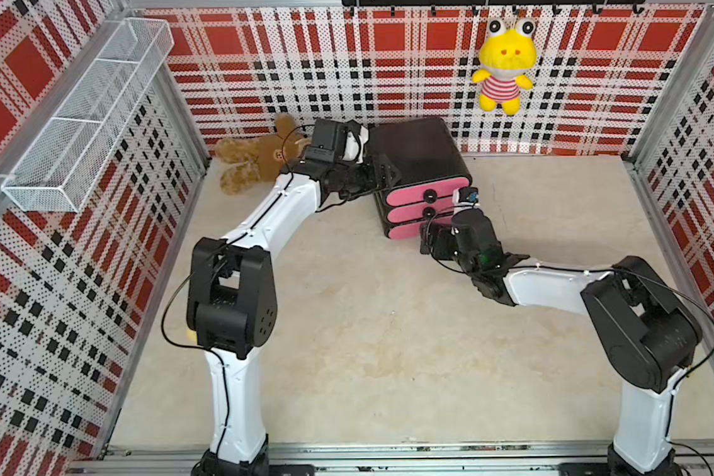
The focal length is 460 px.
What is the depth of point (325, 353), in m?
0.905
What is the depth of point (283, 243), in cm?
62.5
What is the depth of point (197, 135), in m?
1.223
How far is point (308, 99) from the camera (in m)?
1.155
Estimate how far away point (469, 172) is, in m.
0.989
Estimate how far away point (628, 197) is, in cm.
117.3
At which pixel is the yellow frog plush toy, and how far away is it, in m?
(506, 51), 0.937 m
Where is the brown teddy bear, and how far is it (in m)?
(250, 162), 1.148 m
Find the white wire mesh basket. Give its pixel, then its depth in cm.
(99, 103), 80.3 cm
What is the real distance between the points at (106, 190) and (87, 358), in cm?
31.0
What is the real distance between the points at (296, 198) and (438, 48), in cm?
57.8
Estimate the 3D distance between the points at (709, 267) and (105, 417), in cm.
126.8
